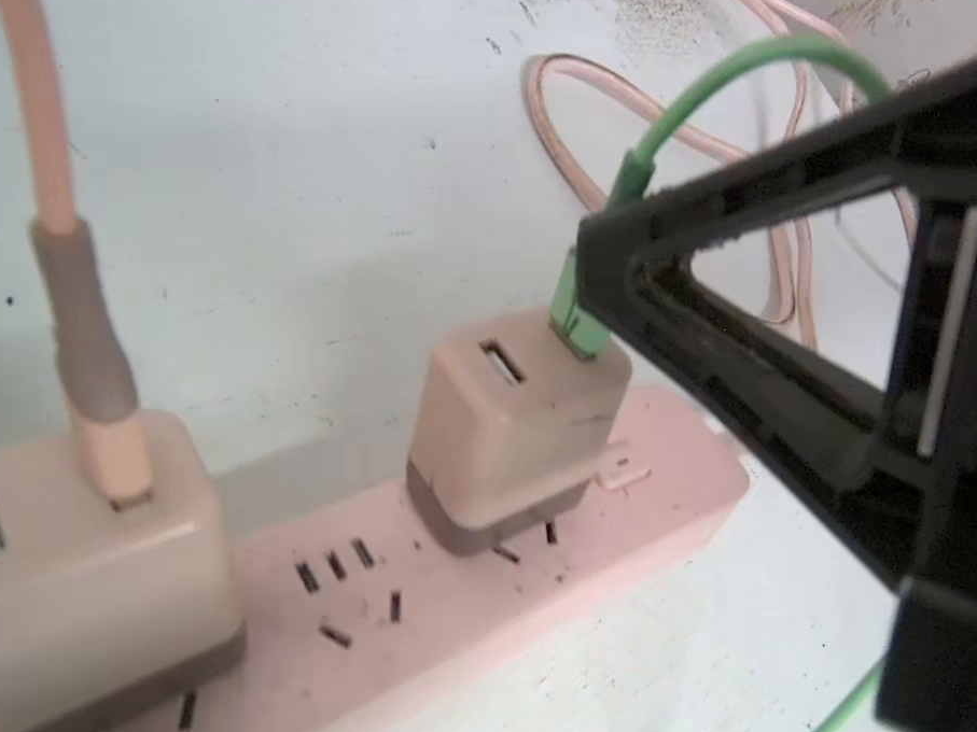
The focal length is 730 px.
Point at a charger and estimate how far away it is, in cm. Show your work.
Location: (520, 404)
Endpoints: (464, 553), (548, 314)
Span in pixels = √((548 − 464)² + (553 − 314)²) = 253 px
True span ≈ 5.8 cm
Depth = focal length × true span / span in pixels = 730 × 5.8 / 253 = 16.7 cm
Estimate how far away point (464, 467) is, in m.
0.16
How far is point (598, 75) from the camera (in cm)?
36.4
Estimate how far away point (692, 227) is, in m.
0.12
